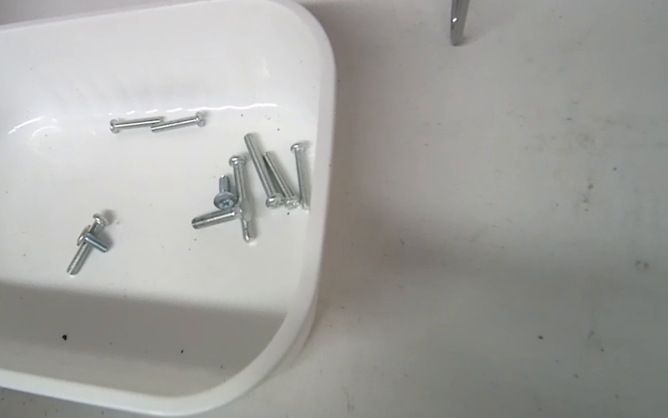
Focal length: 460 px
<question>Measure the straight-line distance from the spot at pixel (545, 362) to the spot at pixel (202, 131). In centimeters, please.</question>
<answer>approx. 18.6 cm</answer>
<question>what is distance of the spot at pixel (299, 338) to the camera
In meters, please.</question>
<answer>approx. 0.149 m</answer>
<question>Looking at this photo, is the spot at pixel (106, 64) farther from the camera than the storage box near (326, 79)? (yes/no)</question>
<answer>yes</answer>
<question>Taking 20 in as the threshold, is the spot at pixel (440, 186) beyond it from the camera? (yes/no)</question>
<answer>no</answer>
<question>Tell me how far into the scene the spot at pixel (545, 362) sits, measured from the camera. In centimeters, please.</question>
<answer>approx. 19.7 cm</answer>
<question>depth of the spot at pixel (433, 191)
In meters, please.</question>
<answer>approx. 0.227 m</answer>
